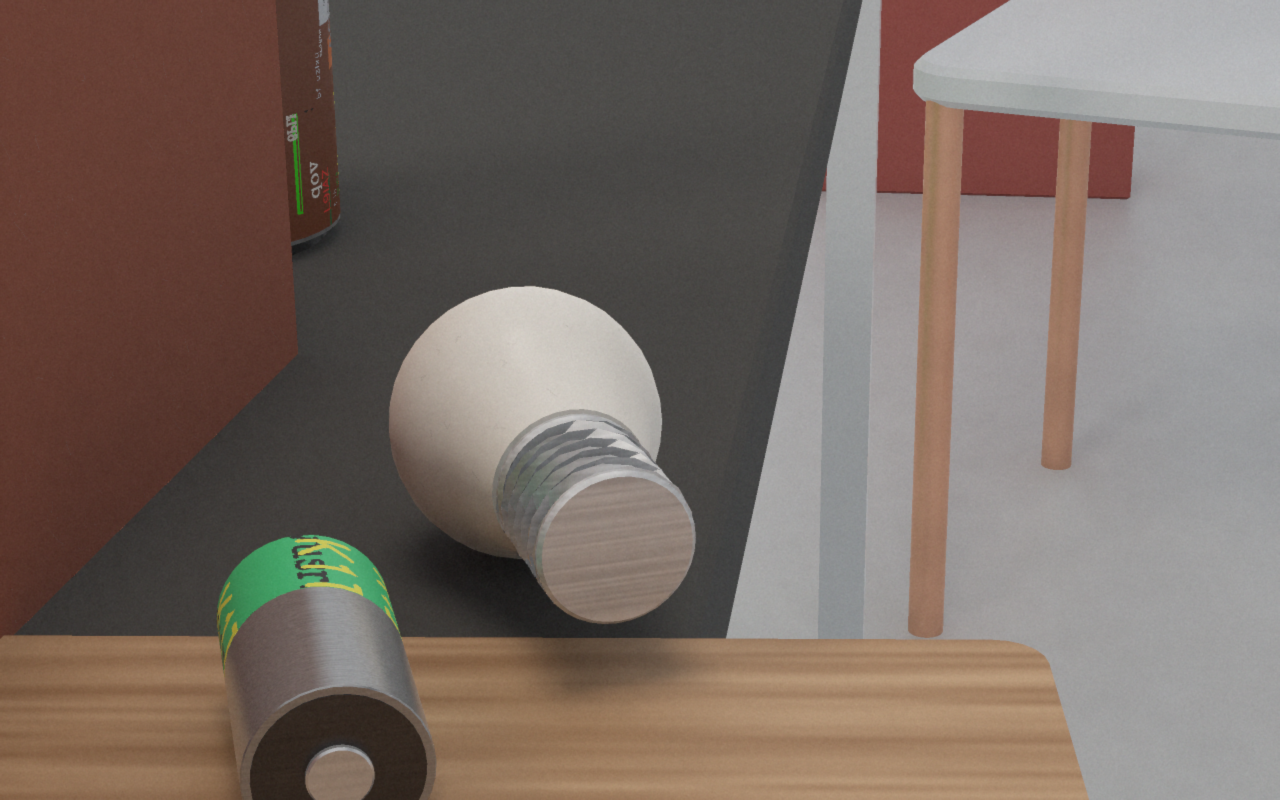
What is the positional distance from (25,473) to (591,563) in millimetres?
99

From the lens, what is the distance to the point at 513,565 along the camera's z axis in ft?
1.335

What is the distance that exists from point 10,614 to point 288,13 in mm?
213

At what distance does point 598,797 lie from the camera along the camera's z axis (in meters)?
0.331

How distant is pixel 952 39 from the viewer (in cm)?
179.7

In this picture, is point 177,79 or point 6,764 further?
point 177,79

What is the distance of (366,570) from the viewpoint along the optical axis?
0.350 metres

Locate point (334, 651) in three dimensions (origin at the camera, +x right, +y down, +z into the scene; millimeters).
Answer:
(-41, 34, 317)

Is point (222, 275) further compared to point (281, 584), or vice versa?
point (222, 275)

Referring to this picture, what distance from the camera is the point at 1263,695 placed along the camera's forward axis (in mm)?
1778

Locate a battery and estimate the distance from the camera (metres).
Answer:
(320, 678), 0.309 metres

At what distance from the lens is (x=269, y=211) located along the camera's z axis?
48.7 cm

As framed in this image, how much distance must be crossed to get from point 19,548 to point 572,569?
96 millimetres

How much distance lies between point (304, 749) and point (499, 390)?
0.086 m

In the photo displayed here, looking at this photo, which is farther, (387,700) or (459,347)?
(459,347)

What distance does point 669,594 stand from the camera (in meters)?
0.358

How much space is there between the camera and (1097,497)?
2.134 m

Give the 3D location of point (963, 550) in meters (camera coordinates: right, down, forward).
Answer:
(0.278, 0.129, 2.029)
